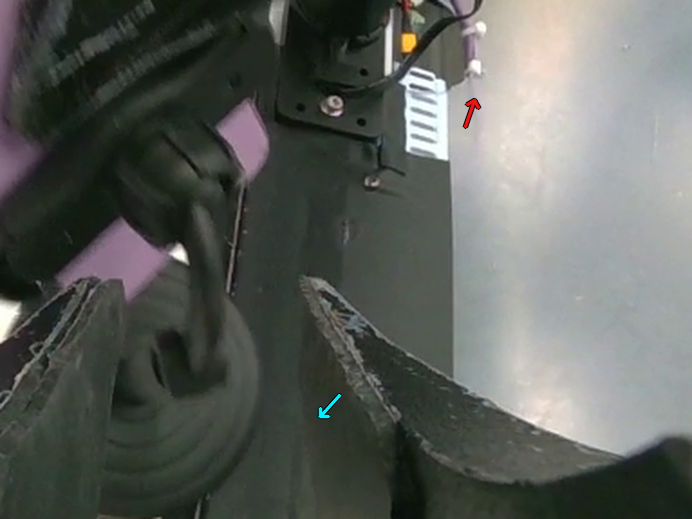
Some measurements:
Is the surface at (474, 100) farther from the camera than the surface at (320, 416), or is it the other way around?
surface at (474, 100)

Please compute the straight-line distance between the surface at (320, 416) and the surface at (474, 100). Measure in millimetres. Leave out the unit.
462

